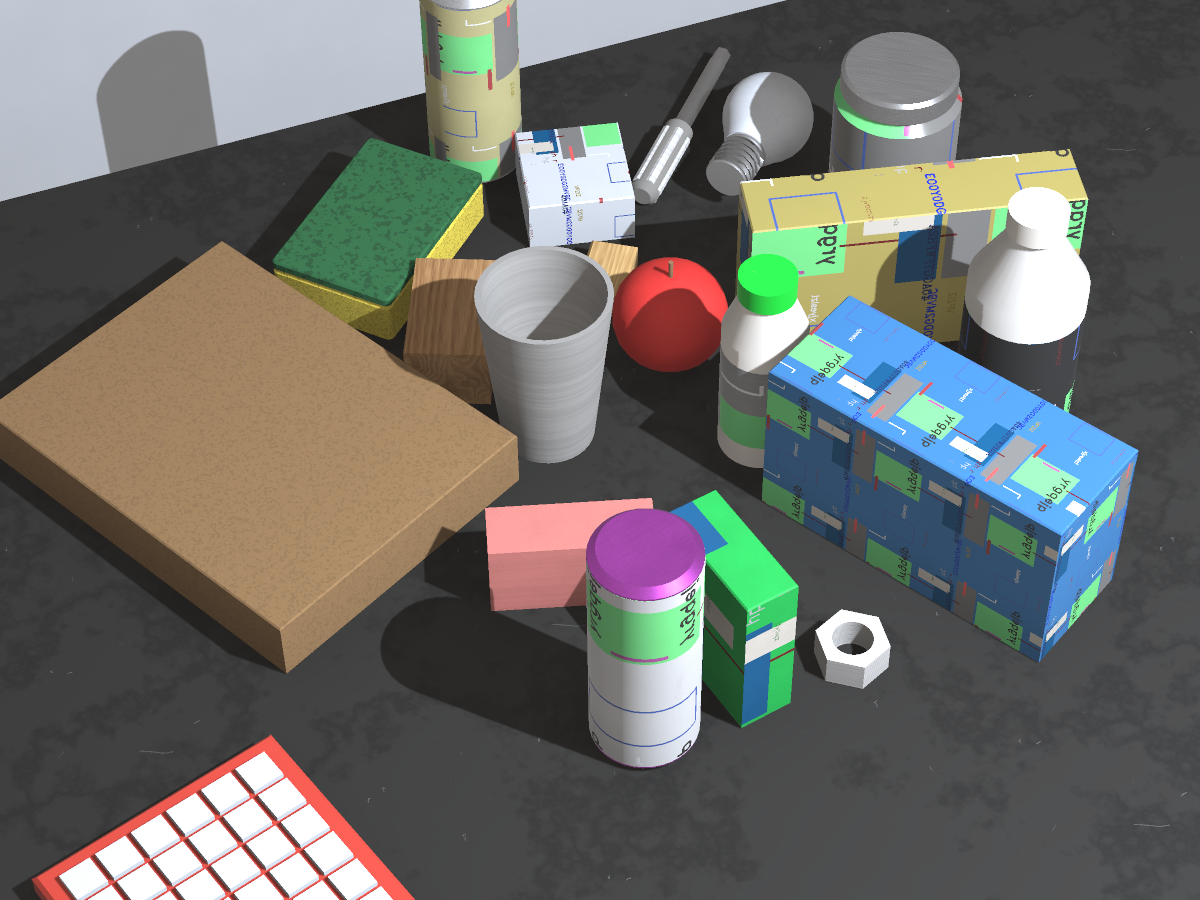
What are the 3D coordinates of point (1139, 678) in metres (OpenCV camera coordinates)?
(0.262, 0.111, 1.356)

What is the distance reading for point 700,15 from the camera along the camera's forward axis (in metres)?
2.017

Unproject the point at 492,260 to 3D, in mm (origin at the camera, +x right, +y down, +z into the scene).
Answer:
(-58, -102, 1500)

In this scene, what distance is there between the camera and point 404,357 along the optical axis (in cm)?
145.7

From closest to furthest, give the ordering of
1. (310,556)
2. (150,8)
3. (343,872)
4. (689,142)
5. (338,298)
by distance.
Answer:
(343,872), (310,556), (338,298), (689,142), (150,8)

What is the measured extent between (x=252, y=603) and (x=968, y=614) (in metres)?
0.350

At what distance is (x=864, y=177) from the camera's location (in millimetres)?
1454

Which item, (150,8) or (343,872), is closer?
(343,872)

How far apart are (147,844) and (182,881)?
25 millimetres

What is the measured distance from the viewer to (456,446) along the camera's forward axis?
4.637 feet

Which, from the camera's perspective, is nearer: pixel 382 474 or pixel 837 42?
pixel 382 474

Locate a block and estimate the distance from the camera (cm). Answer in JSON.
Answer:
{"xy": [448, 327], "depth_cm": 146.7}

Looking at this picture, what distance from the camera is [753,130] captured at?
1.564m

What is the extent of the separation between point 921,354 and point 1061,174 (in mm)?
154

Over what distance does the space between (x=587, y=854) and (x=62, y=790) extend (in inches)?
9.84

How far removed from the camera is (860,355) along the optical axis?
1367 mm

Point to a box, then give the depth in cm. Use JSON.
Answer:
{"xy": [945, 476], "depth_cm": 132.0}

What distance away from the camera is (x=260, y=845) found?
1.274m

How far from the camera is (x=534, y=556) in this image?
1.358 meters
